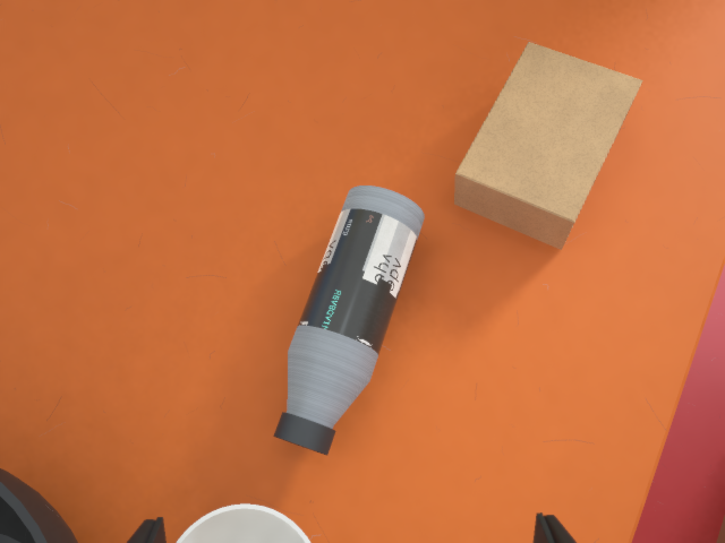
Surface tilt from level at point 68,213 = 0°
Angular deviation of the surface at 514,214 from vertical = 0°
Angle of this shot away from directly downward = 22°
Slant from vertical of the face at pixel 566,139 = 90°
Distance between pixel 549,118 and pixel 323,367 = 19.0 centimeters
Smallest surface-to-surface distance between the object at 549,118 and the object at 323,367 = 2.6 centimeters
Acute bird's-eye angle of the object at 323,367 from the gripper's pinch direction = 71°
